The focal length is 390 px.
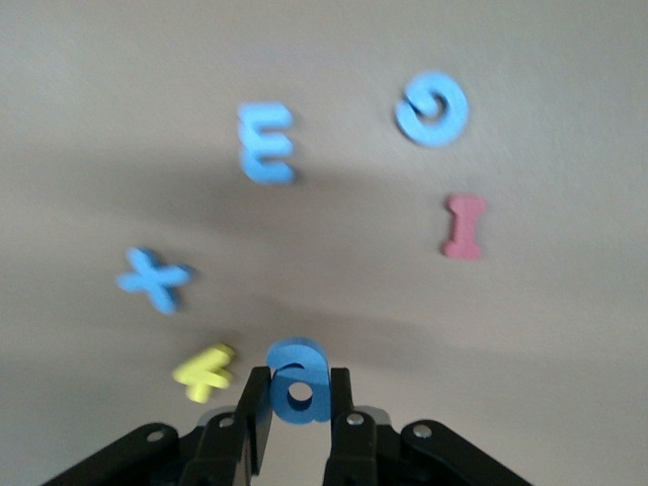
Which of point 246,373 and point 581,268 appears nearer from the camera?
point 581,268

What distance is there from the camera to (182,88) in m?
0.196

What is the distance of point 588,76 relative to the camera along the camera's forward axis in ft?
0.599

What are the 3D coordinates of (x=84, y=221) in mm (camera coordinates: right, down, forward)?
(-133, -13, 214)

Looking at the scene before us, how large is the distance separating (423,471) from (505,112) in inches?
6.41

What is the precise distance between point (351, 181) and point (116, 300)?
14.9cm

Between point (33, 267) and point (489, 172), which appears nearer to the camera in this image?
point (489, 172)

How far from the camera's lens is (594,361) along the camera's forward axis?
21.2 centimetres

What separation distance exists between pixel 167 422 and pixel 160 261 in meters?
0.102

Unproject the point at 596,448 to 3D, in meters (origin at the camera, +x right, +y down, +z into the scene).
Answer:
(0.155, 0.117, 0.223)

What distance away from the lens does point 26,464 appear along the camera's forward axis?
0.823ft

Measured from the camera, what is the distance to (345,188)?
20.1 cm

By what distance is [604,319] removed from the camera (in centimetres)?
20.7

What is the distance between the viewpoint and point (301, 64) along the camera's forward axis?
0.623 ft

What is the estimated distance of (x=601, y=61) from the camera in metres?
0.181

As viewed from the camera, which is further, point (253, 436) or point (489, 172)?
point (489, 172)

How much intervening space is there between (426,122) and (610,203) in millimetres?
101

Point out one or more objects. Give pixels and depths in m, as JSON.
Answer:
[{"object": "blue letter", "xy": [299, 360], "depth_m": 0.148}]
